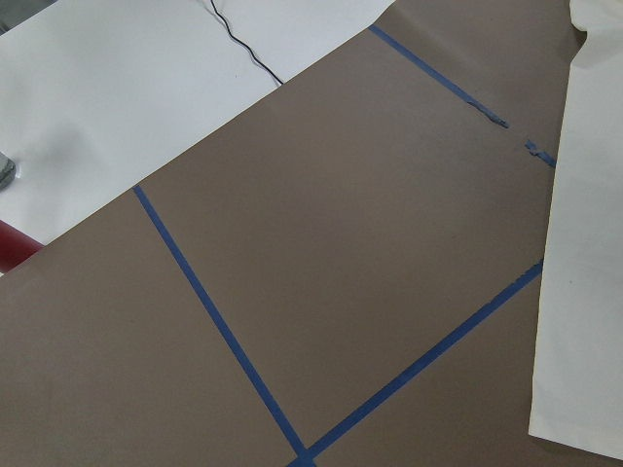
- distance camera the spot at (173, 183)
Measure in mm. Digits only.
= 590
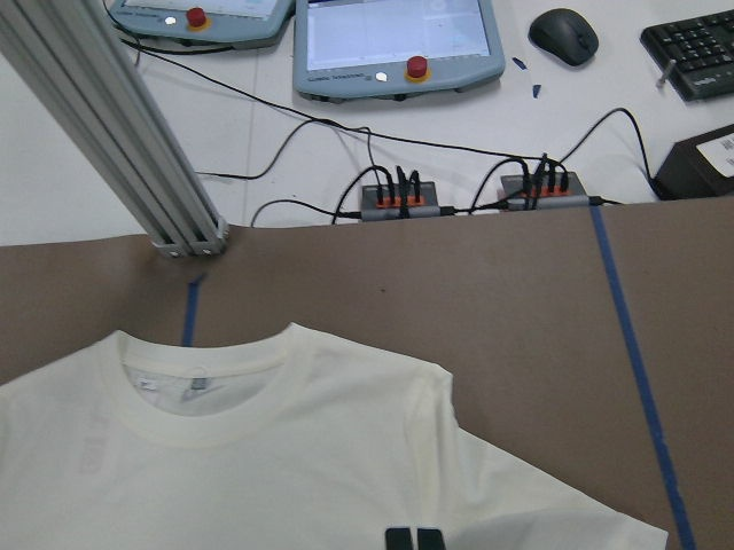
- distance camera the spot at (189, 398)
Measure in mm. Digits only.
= 467
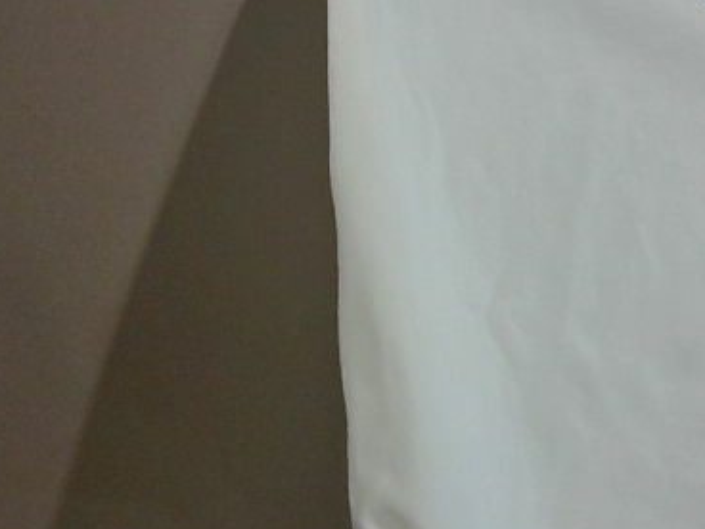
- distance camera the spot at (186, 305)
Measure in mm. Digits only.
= 235
